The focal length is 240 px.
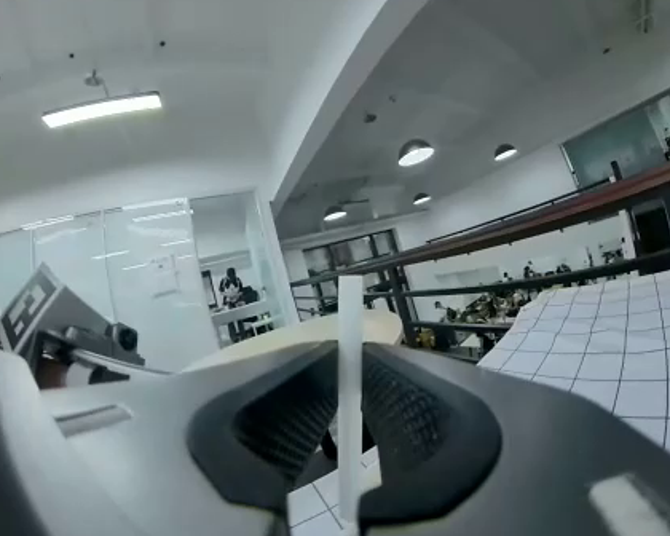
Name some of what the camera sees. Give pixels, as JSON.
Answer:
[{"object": "thin white straw", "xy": [348, 358]}]

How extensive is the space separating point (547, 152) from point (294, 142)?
216.68 inches

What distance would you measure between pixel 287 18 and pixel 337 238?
4883 mm

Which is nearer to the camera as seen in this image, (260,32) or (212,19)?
(212,19)

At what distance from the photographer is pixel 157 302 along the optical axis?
251.1 centimetres

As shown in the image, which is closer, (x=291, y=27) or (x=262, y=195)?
(x=291, y=27)

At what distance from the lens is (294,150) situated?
212.1cm

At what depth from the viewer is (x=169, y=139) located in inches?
102.46

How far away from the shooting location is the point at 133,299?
239.4cm

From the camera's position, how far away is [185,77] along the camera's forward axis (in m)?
1.985

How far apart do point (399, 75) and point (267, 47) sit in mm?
1945

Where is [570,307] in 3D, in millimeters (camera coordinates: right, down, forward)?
(529, 113, 411)

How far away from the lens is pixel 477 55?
2.415 metres

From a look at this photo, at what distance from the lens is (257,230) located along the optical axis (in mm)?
3278

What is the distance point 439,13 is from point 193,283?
441.6 cm

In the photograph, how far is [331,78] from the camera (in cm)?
127.8

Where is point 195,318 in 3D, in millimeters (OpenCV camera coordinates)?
(-1647, 632, 2683)

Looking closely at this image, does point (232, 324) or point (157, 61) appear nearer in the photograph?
point (157, 61)
